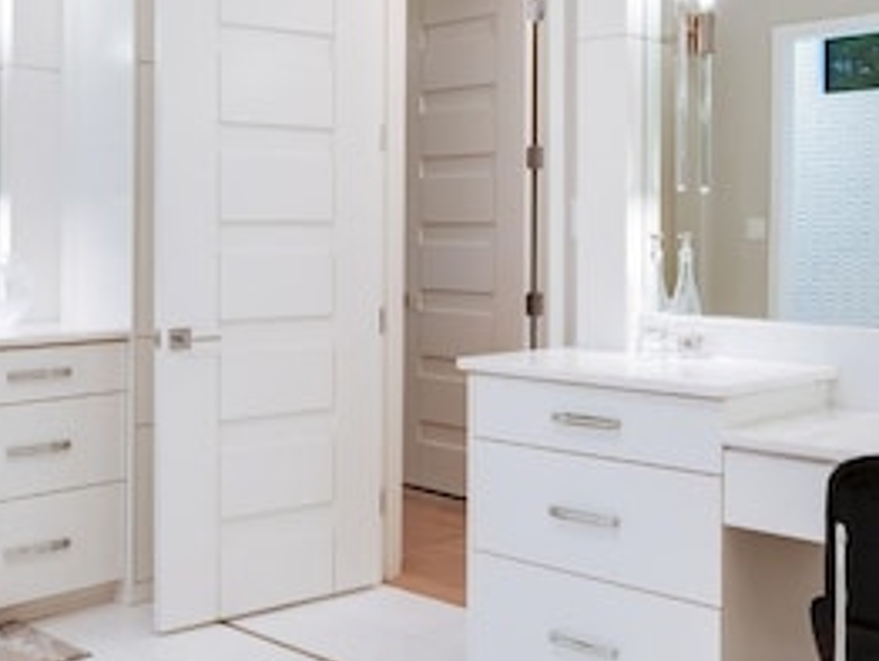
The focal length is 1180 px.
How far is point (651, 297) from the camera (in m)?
3.287
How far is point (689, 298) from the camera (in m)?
3.215
